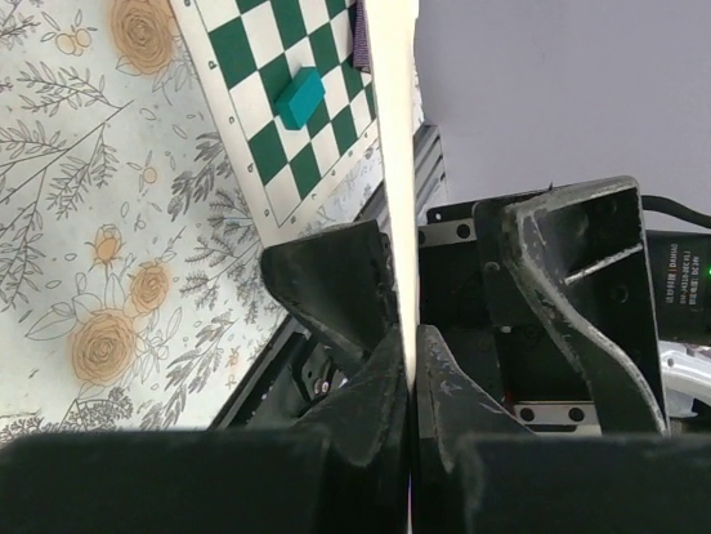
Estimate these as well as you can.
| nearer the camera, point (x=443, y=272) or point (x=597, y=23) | point (x=443, y=272) |
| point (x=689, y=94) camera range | 578 millimetres |
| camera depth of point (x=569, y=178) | 708 millimetres |
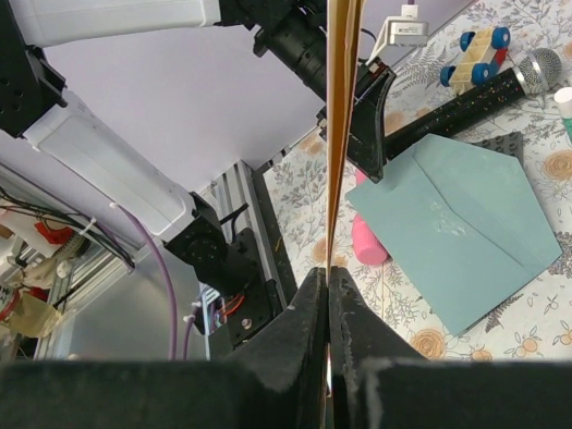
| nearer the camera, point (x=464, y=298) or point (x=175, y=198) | point (x=464, y=298) |
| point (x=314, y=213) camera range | 688 millimetres |
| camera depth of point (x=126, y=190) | 547 millimetres |
